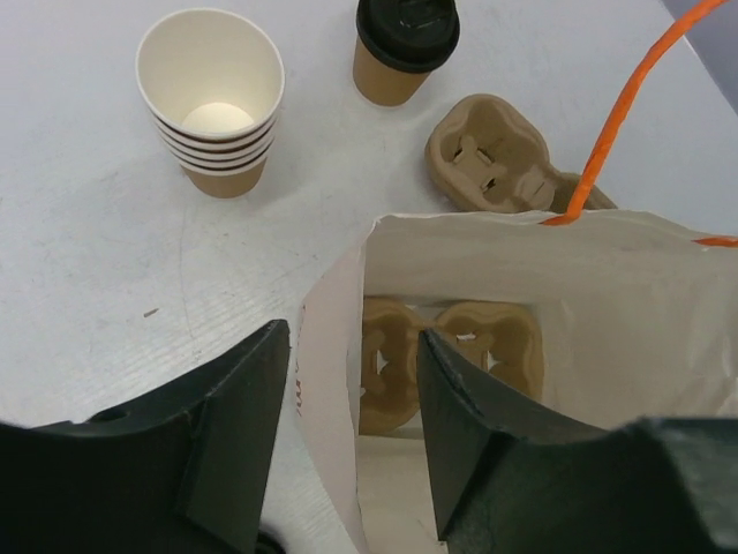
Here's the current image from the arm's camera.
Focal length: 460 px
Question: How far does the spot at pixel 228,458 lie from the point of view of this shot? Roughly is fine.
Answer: 0.09 m

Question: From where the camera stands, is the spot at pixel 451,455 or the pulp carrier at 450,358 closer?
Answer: The spot at pixel 451,455

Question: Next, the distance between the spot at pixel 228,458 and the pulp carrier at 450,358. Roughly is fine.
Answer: 0.05 m

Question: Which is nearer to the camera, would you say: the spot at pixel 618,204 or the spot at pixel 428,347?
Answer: The spot at pixel 428,347

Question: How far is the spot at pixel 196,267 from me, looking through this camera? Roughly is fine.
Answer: 0.39 m

